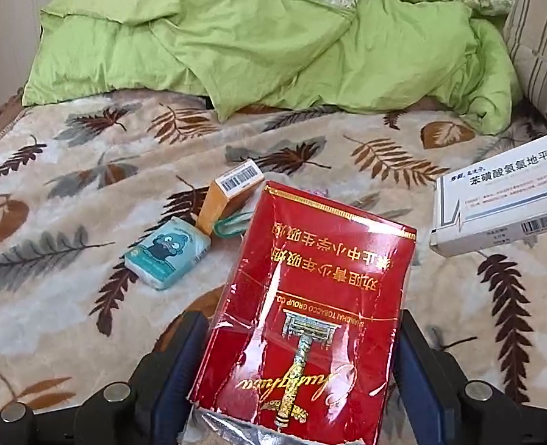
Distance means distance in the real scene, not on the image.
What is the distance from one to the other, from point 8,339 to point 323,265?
12.33 inches

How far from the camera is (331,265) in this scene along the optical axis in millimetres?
112

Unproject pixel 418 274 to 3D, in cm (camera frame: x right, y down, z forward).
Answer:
(14.9, 5.4, 36.4)

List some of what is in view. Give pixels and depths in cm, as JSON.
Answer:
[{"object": "barcode", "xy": [233, 190], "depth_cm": 32.3}, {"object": "white medicine box", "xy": [525, 204], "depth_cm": 15.3}, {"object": "flattened red cigarette pack", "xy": [306, 277], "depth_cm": 10.9}, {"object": "green quilt", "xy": [270, 34], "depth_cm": 62.7}, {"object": "blanket", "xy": [513, 302], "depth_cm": 32.3}, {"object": "teal tissue pack", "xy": [166, 256], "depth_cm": 34.2}]

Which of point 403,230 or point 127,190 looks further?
point 127,190

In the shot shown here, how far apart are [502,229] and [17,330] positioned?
0.379 metres

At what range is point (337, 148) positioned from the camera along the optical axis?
0.575m

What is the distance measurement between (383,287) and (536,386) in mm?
275

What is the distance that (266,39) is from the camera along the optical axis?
62.4cm

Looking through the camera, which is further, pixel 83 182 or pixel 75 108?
pixel 75 108

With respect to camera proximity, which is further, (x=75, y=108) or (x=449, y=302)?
(x=75, y=108)

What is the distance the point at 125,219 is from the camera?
0.408m

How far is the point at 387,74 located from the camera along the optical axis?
0.684 m

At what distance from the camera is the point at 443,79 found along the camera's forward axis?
710mm

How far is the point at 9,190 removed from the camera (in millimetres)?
446

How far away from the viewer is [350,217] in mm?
120

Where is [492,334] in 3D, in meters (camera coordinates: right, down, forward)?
(0.203, 0.106, 0.297)

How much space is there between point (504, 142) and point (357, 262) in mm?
692
